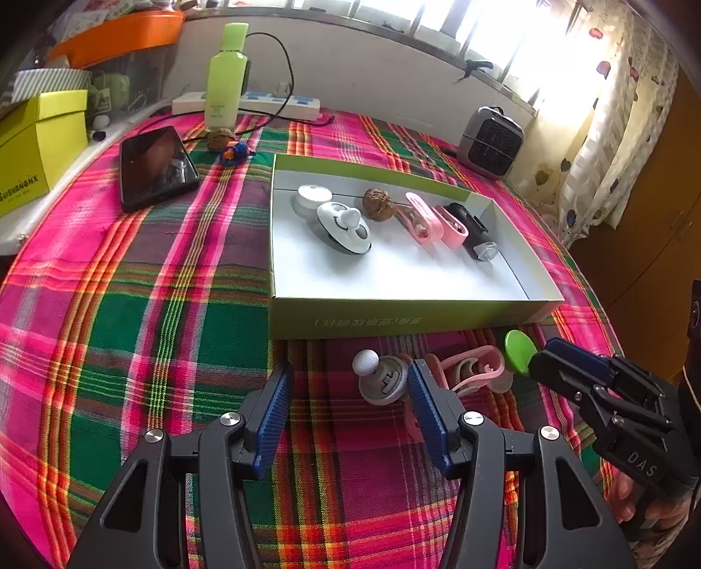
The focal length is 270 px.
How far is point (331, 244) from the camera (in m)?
0.19
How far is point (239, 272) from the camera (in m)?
0.15
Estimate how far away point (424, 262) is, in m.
0.21
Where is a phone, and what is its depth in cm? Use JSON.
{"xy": [157, 168], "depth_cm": 18.1}
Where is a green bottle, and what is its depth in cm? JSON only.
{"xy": [220, 107], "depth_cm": 24.4}
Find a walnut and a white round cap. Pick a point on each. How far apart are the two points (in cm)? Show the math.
Walnut: at (378, 204), depth ≈ 20.7 cm
White round cap: at (310, 196), depth ≈ 18.6 cm
Difference in the image plane ≈ 5.2 cm
Depth difference = 20.7 − 18.6 = 2.1 cm
Distance = √(difference in the image plane² + depth difference²) = √(5.2² + 2.1²) = 5.6 cm
